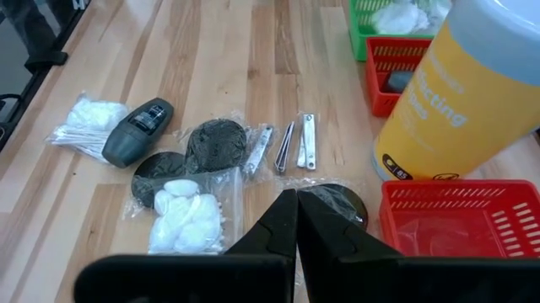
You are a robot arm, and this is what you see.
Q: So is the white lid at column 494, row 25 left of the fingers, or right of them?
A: The answer is right.
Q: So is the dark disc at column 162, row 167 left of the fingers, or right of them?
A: The answer is left.
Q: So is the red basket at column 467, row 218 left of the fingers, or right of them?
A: The answer is right.
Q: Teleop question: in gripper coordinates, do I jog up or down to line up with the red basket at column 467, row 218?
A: It's down in the gripper's frame.
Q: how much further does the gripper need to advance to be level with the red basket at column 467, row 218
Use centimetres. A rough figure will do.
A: I'd say 17 centimetres.
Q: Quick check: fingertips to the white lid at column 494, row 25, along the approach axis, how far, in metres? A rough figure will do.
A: About 0.08 metres.
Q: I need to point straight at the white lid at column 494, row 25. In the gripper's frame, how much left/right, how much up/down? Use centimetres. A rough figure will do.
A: It's 12 centimetres right and 7 centimetres up.
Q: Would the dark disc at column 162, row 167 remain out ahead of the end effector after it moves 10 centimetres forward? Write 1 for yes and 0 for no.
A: 1
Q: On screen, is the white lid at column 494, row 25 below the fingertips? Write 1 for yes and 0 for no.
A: 0.
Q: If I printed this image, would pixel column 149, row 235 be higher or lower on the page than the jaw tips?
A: Pixel column 149, row 235 is lower in the image.
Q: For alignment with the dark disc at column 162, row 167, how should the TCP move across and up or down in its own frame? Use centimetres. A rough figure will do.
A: It's 14 centimetres left and 8 centimetres down in the gripper's frame.
